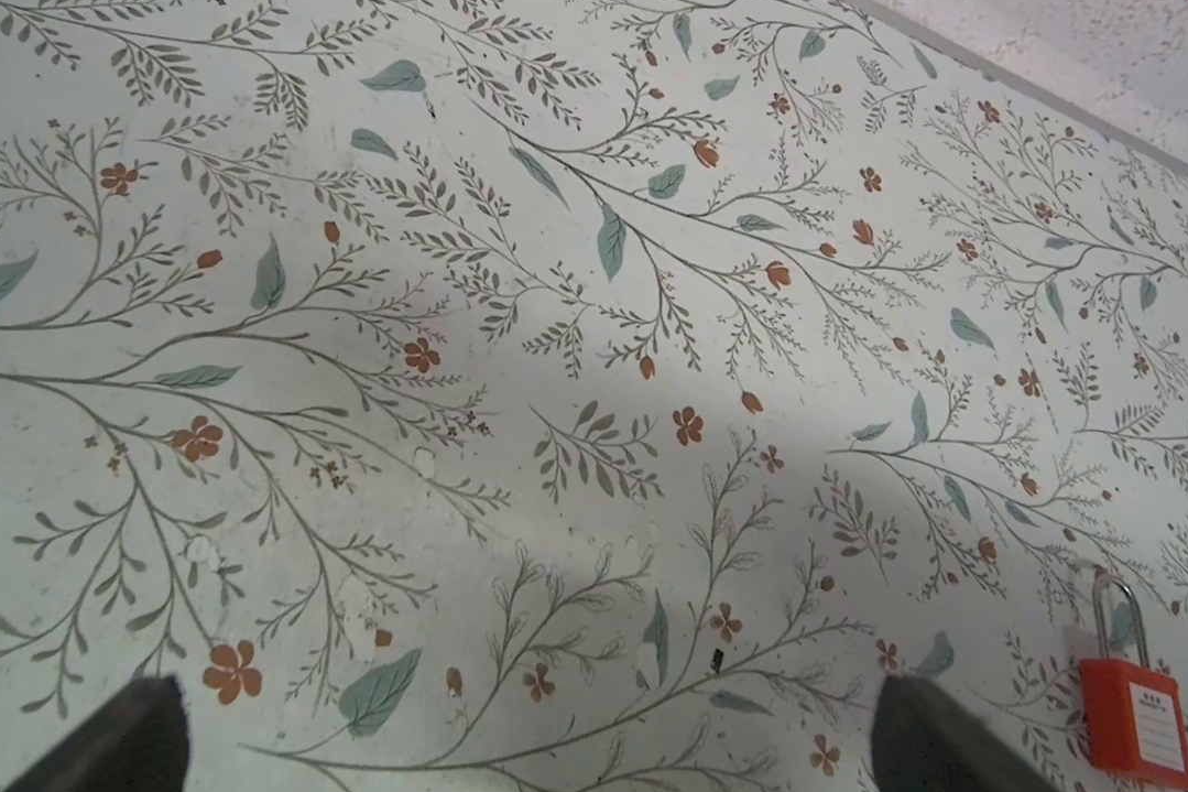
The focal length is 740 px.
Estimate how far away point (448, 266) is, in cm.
33.4
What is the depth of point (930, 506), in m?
0.374
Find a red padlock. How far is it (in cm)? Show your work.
Location: (1132, 698)
Opposite edges: (1083, 687), (1166, 676)
Size in the image = √((1166 − 1083)² + (687 − 676)²) = 84 px
Real size ≈ 3.9 cm
Distance = focal length × real size / size in the image = 740 × 3.9 / 84 = 34.4 cm
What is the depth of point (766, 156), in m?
0.431
